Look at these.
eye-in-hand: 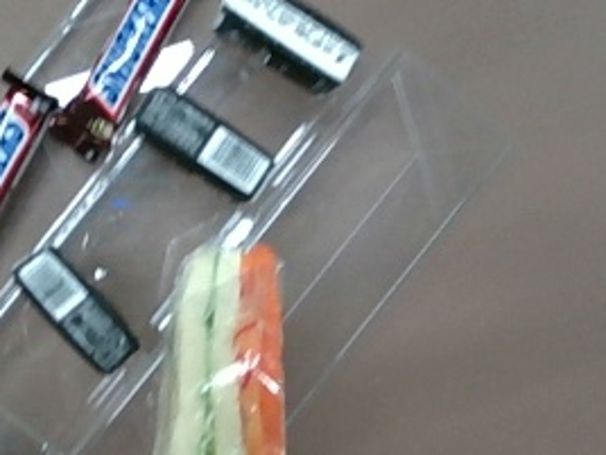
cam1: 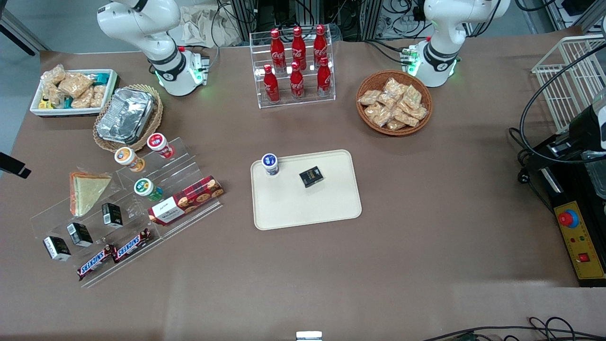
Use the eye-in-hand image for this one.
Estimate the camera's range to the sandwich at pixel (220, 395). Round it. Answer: Approximately 37 centimeters
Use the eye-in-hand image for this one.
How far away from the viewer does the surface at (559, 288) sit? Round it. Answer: Approximately 63 centimeters
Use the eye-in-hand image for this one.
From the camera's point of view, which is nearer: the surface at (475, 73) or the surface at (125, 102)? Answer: The surface at (125, 102)
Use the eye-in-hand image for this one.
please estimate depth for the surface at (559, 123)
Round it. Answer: Approximately 62 centimeters
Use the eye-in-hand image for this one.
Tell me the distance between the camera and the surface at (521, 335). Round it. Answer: Approximately 63 centimeters
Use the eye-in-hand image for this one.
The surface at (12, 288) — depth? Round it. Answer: Approximately 56 centimeters
